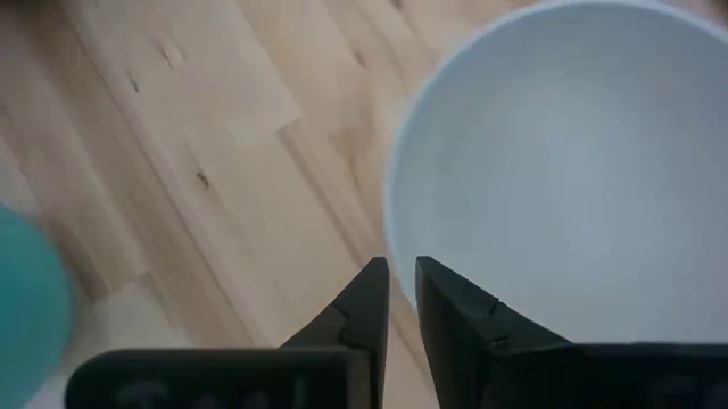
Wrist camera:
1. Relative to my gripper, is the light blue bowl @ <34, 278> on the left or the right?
Left.
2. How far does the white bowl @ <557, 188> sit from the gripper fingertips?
It's 13.2 cm.
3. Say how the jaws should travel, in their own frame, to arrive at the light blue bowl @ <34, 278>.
Move 21.3 cm left, 6.5 cm down and 9.8 cm forward.
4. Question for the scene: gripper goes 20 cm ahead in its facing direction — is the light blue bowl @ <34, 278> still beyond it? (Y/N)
N
